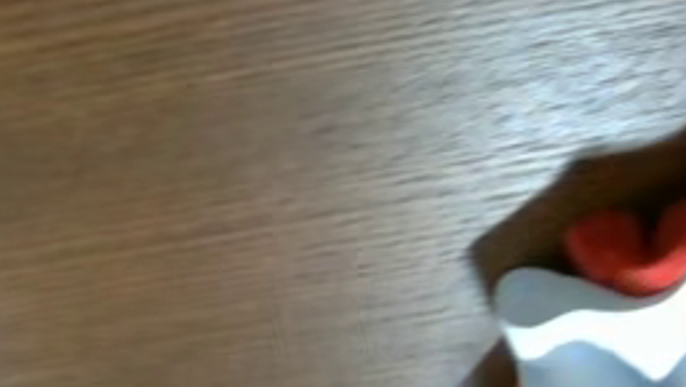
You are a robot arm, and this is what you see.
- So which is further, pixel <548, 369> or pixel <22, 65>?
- pixel <548, 369>
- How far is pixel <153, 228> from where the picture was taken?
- 6.5 inches
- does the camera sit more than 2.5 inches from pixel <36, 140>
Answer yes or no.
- yes
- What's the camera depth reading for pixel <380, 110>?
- 6.3 inches
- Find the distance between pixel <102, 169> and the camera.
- 6.2 inches
